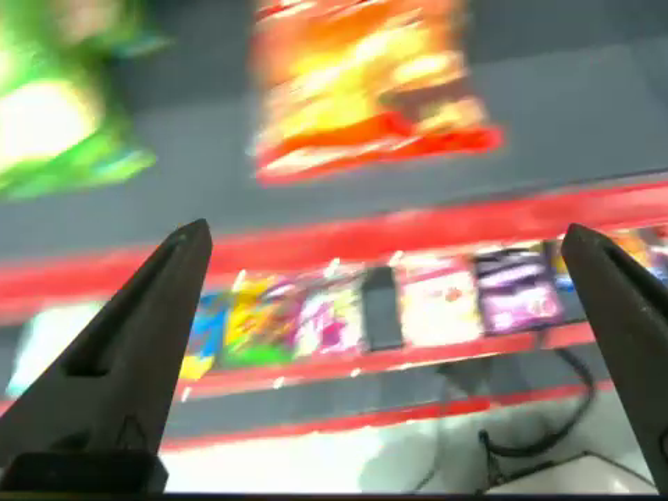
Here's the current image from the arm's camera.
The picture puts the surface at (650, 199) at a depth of 332 mm.
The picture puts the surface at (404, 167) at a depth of 363 mm.
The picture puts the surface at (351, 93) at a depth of 327 mm.
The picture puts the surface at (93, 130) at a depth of 360 mm.
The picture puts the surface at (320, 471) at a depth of 1103 mm.
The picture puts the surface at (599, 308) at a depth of 108 mm.
